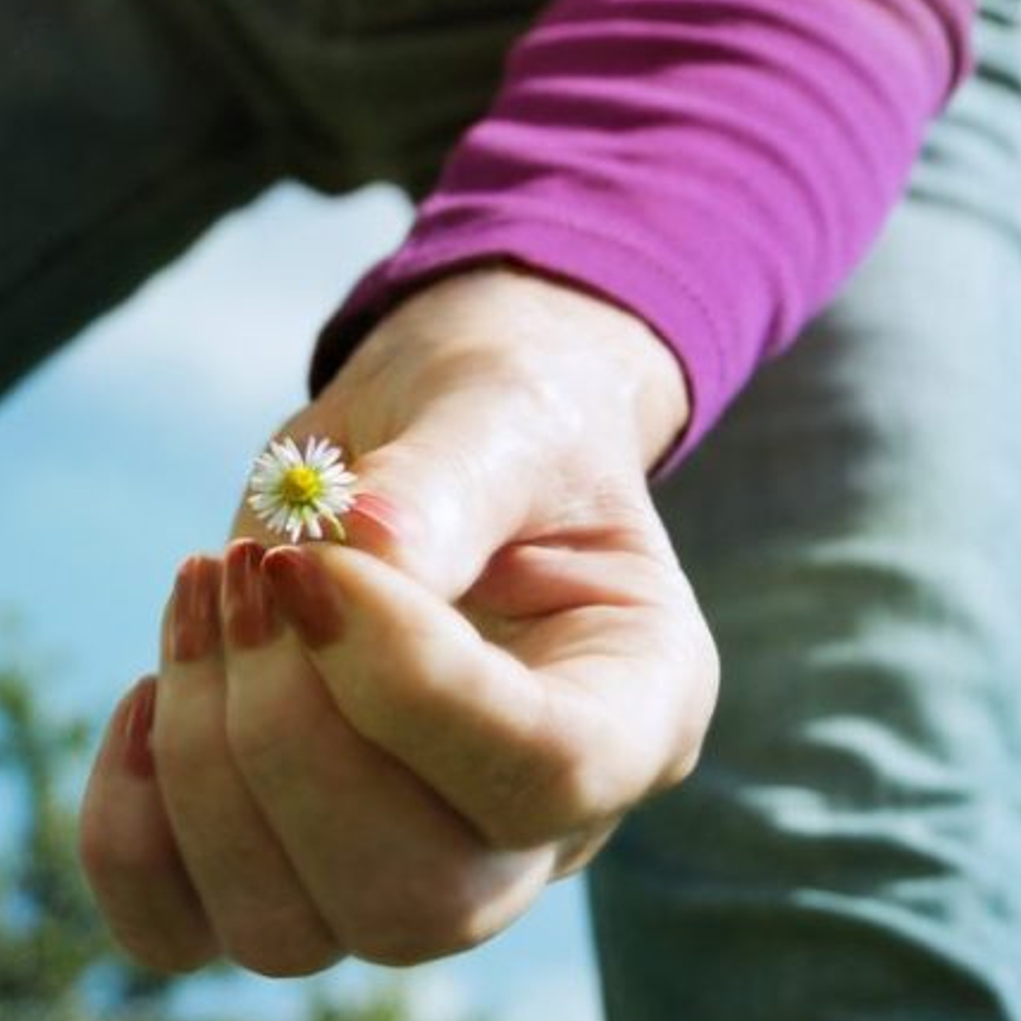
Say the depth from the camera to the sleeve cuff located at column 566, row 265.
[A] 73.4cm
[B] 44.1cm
[A] 73.4cm
